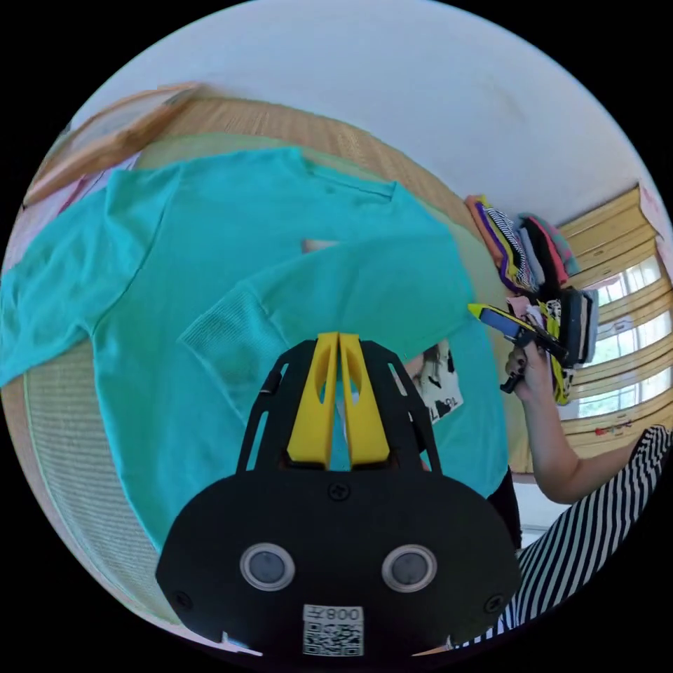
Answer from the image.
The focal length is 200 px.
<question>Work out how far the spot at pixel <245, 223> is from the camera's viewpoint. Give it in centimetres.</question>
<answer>20.4 cm</answer>
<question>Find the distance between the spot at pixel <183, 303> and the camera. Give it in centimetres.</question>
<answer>15.7 cm</answer>
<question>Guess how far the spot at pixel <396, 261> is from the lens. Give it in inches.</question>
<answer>12.5 in</answer>
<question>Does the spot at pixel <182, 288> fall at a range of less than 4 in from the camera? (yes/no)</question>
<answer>No</answer>
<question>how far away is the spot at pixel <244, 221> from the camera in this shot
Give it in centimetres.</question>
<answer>20.3 cm</answer>
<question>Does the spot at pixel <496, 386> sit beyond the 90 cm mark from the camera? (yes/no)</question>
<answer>No</answer>
